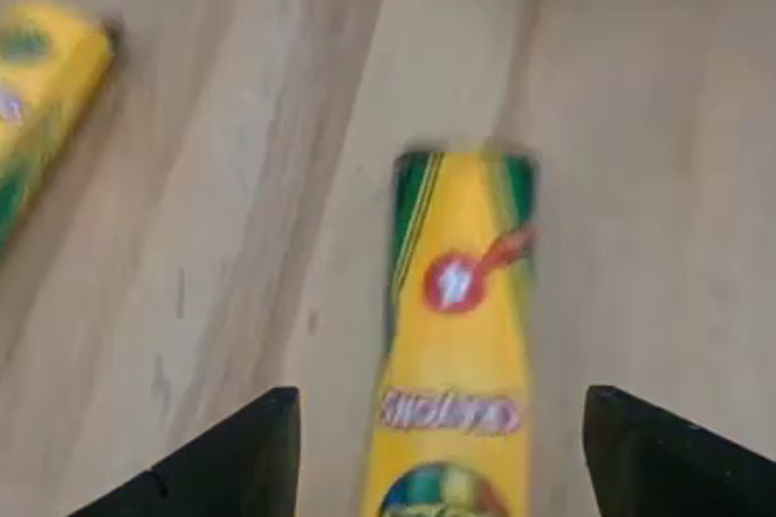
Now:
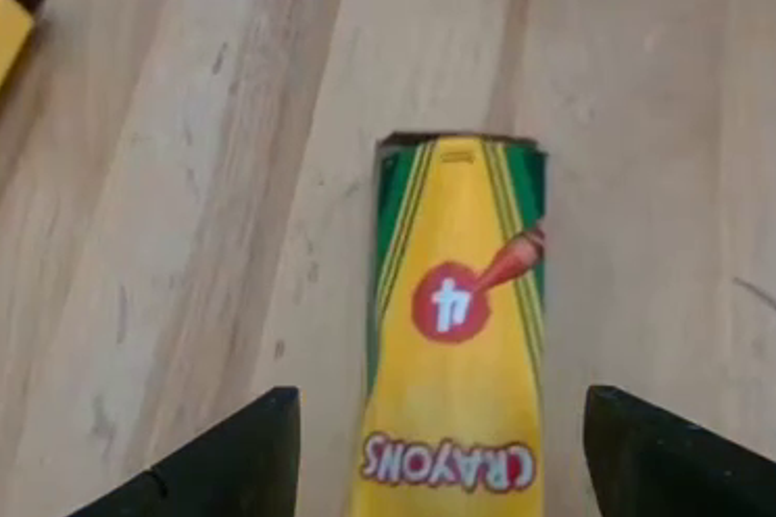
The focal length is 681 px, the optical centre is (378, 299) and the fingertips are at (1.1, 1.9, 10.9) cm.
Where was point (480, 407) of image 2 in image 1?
[478, 366]
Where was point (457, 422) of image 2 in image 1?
[458, 378]
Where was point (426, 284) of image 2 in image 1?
[434, 269]
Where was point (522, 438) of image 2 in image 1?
[512, 391]
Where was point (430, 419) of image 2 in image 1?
[436, 377]
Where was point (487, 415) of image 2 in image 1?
[483, 373]
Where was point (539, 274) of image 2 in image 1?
[531, 259]
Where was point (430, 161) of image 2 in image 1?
[439, 172]
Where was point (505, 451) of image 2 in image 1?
[498, 401]
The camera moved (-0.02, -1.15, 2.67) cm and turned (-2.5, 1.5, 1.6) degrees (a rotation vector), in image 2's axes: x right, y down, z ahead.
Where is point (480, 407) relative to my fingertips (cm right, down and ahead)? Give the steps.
Same point in image 1: (478, 366)
Lens distortion: small
Without the rotation = (478, 366) rotated by (2.5, -1.5, -1.6) degrees = (461, 333)
Parallax in y = 333 - 407 = -74 px
Pixels from centre = 333 - 299 = 34 px
Depth = (focal length · move down - pixels from centre · move ahead) / parallax = (681 · (-1.15) - 34 · 2.67) / (-74) = (-783.15 - 90.78) / (-74) = -873.93 / (-74) = 11.8 cm
Right of the camera = (x - centre x) · depth / focal length = (480 - 378) · 11.8 / 681 = 1.8 cm
Down from the camera = (y - centre y) · depth / focal length = (407 - 299) · 11.8 / 681 = 1.9 cm
Offset = (right, down, depth) - fingertips = (1.8, 1.9, 11.8) - (1.1, 1.9, 10.9) = (0.7, 0.0, 0.9) cm
If I closed now, would that point be between the fingertips? maybe
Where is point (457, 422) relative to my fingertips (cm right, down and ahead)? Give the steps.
Same point in image 1: (458, 378)
Lens distortion: small
Without the rotation = (458, 378) rotated by (2.5, -1.5, -1.6) degrees = (441, 346)
Parallax in y = 346 - 422 = -76 px
Pixels from centre = 346 - 299 = 47 px
Depth = (focal length · move down - pixels from centre · move ahead) / parallax = (681 · (-1.15) - 47 · 2.67) / (-76) = (-783.15 - 125.49) / (-76) = -908.64 / (-76) = 12.0 cm
Right of the camera = (x - centre x) · depth / focal length = (457 - 378) · 12.0 / 681 = 1.4 cm
Down from the camera = (y - centre y) · depth / focal length = (422 - 299) · 12.0 / 681 = 2.2 cm
Offset = (right, down, depth) - fingertips = (1.4, 2.2, 12.0) - (1.1, 1.9, 10.9) = (0.3, 0.3, 1.1) cm
If I closed now, would that point be between the fingertips? maybe
